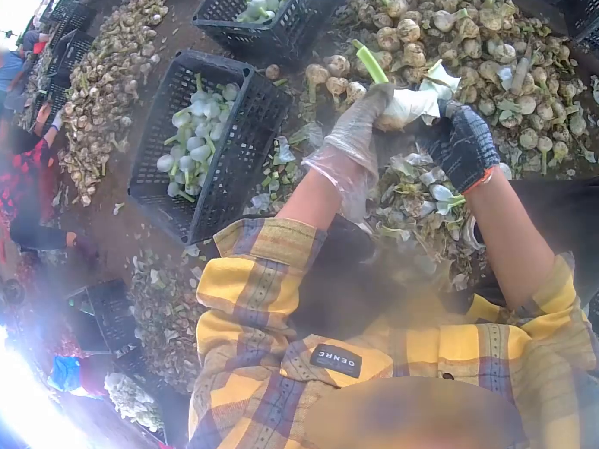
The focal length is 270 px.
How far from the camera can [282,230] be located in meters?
0.283

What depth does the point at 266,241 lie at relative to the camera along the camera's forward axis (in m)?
0.283

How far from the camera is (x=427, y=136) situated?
0.292 meters

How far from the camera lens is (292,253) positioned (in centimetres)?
28.3

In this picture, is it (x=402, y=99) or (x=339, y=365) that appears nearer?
(x=339, y=365)

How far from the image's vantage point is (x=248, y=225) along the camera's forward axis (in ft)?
1.028

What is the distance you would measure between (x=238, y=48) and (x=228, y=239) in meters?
0.685

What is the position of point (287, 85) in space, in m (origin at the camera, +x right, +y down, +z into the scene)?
(-0.043, -0.397, 0.694)

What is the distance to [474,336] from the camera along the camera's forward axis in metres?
0.211

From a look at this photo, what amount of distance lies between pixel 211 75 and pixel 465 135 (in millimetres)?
752

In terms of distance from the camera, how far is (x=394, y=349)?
0.237m

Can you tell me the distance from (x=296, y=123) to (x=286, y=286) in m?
0.539

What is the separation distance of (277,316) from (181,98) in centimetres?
68.7

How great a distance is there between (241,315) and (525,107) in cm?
77.5

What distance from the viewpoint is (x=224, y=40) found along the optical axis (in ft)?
2.089

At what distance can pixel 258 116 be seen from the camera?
614 millimetres

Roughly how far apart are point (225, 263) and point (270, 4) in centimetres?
78.9

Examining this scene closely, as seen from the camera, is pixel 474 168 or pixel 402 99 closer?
pixel 474 168

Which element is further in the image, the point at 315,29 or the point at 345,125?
the point at 315,29

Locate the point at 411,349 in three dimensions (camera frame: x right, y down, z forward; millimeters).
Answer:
(108, 128, 229)

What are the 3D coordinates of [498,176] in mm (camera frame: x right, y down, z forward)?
(209, -50, 220)
